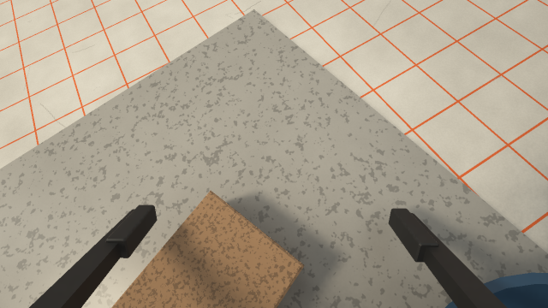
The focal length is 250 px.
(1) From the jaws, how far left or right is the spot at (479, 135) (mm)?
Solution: I'd say 105 mm right.
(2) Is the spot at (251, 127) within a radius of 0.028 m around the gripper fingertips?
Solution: no
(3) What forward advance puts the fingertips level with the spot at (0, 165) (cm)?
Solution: 5.1 cm in the pointing direction.
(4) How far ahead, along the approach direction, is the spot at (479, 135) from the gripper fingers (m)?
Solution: 0.035 m more.
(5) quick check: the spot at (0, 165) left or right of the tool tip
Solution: For the spot at (0, 165), it's left.
